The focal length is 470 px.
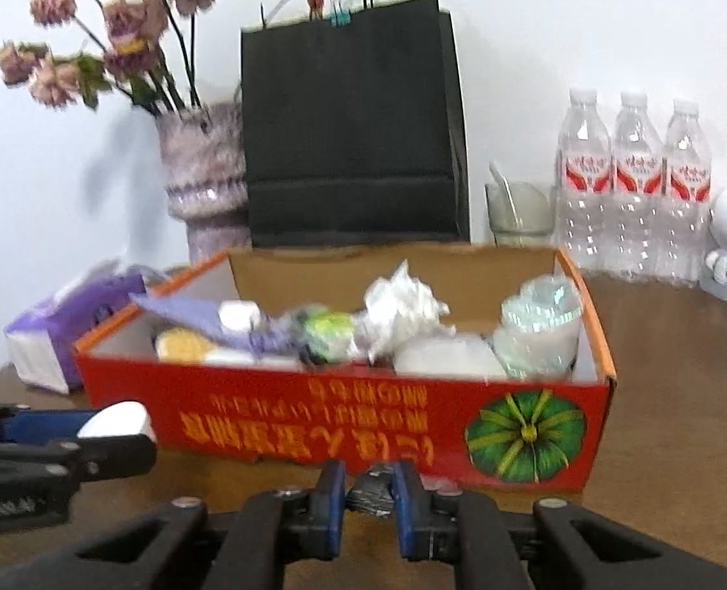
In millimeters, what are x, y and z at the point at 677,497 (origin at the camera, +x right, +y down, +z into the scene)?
(175, 106, 205)

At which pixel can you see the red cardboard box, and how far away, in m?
(340,421), 0.241 m

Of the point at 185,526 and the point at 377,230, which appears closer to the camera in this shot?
the point at 185,526

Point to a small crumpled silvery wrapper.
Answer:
(370, 496)

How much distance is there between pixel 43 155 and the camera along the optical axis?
2.797 feet

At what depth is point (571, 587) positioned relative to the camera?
0.059 metres

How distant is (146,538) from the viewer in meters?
0.072

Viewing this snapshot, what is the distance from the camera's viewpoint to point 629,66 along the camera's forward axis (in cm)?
47.2

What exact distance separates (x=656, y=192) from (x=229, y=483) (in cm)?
52.0

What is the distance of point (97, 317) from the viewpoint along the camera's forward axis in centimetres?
41.2

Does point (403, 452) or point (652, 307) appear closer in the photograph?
point (403, 452)

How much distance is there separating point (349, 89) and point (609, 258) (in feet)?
1.189

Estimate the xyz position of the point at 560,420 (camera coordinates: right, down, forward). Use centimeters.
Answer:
(9.3, 5.7, 20.8)

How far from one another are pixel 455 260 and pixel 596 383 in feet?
0.795

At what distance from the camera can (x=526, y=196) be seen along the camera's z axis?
1.797 ft

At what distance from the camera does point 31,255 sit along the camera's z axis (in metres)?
0.977

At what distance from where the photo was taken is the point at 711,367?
0.323 m

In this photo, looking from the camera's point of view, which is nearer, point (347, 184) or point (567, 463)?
point (567, 463)

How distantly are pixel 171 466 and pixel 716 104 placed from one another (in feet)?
2.246
